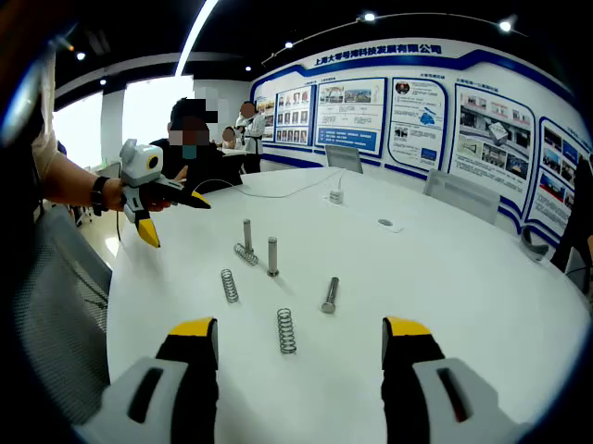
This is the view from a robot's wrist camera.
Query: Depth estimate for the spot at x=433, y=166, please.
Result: roughly 1.6m
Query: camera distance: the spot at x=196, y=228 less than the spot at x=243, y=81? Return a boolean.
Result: true
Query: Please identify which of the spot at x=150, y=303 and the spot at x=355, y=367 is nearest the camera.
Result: the spot at x=355, y=367
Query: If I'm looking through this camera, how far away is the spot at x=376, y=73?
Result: roughly 1.7m
